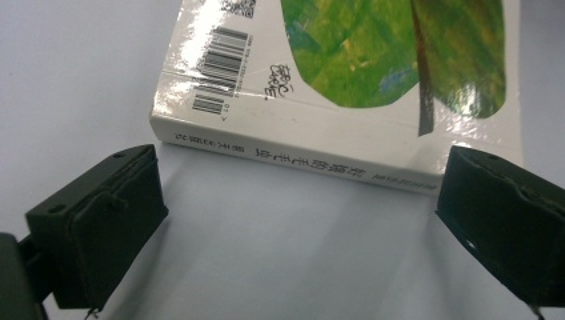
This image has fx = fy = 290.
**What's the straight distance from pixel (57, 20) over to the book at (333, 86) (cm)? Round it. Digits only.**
12

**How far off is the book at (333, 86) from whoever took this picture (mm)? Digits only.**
88

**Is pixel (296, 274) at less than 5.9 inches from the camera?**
Yes

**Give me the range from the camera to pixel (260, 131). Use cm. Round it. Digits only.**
9

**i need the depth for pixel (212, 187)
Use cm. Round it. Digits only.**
10

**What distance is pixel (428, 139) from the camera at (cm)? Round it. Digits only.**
9

